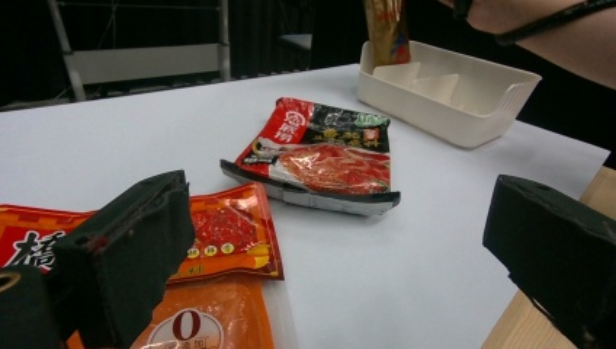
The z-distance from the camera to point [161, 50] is 163.5 cm.
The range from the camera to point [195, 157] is 33.6 cm.
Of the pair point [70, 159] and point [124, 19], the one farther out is point [124, 19].
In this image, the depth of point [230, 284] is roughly 19.2 cm.
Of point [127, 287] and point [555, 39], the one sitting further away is point [555, 39].
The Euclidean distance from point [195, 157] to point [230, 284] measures 18.2 cm.
